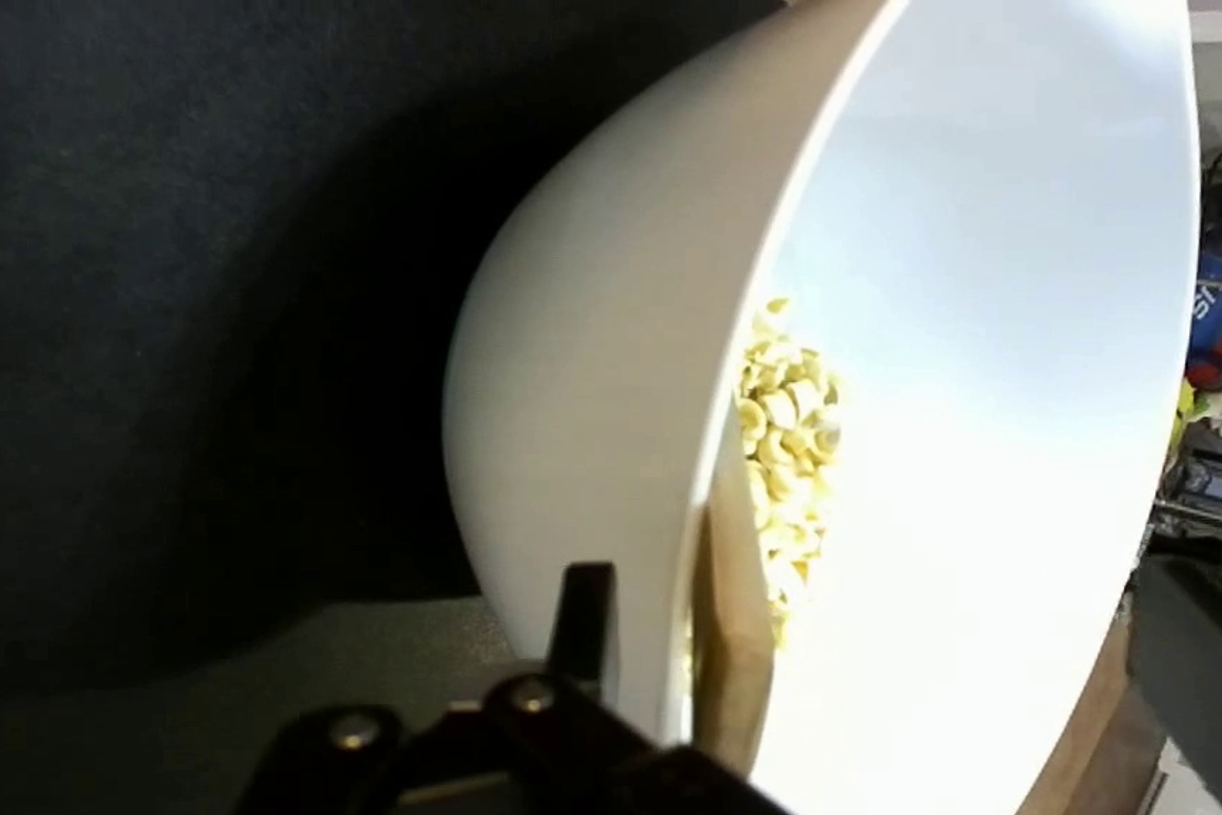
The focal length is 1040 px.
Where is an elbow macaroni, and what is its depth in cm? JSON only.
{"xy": [789, 381], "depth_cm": 40.9}
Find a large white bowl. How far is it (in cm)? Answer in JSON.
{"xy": [960, 203], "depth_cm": 36.5}
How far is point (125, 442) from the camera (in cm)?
25.9
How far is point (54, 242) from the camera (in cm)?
23.5
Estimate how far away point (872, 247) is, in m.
0.391
